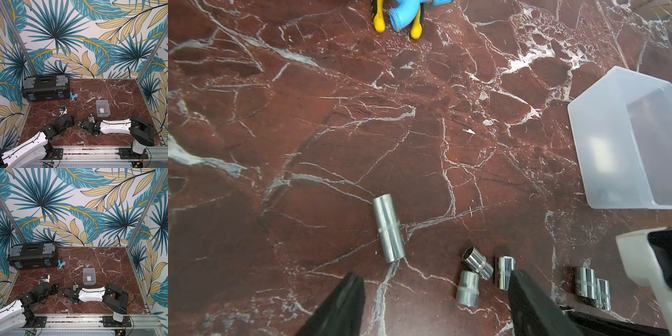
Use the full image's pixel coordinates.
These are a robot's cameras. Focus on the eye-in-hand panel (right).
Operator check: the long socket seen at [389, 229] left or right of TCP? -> left
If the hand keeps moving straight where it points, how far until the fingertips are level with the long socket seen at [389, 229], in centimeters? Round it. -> around 8 centimeters
